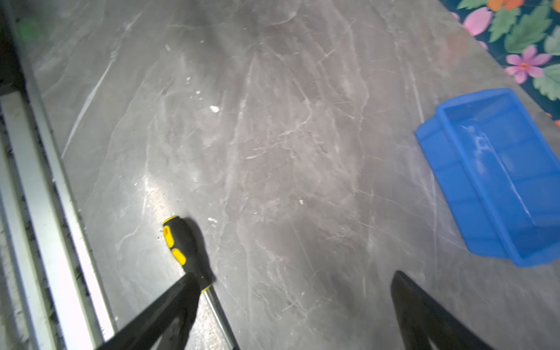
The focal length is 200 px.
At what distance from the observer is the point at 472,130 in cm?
32.7

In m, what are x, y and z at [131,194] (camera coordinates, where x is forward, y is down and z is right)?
(0.241, 0.030, -0.195)

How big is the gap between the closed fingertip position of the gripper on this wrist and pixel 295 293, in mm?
161

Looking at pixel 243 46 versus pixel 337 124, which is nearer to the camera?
pixel 337 124

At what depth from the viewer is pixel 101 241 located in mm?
223

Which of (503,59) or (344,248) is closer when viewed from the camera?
(344,248)

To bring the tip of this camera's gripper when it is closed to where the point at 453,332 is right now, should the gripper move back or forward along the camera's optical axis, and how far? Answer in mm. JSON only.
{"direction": "back", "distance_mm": 33}

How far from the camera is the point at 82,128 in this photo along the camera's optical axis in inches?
10.19

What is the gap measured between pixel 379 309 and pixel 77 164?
0.406 m

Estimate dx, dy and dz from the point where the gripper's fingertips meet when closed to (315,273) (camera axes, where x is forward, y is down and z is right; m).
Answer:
(0.145, 0.068, 0.032)

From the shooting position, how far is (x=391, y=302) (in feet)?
0.784

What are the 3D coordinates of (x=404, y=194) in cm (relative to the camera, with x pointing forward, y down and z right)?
(28.4, 3.5, 16.6)

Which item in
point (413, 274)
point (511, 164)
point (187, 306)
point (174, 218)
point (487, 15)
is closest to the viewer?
point (187, 306)

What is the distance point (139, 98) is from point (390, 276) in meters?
0.411

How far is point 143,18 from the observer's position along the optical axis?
32.6 cm

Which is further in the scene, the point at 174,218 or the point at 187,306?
the point at 174,218

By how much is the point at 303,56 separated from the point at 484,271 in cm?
40.0

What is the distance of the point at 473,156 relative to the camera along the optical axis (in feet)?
1.020

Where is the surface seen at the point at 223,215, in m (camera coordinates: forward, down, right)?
(0.247, 0.055, -0.083)

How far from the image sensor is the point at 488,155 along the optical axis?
0.313 m

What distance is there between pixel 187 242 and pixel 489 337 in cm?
37.7

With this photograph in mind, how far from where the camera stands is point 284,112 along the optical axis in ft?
0.994

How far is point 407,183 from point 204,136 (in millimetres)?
298

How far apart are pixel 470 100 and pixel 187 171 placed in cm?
39.8

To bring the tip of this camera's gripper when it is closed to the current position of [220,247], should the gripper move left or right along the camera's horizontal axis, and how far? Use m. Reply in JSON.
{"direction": "left", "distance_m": 0.082}

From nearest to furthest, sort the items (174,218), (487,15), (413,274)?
1. (174,218)
2. (413,274)
3. (487,15)

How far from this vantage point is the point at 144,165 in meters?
0.254
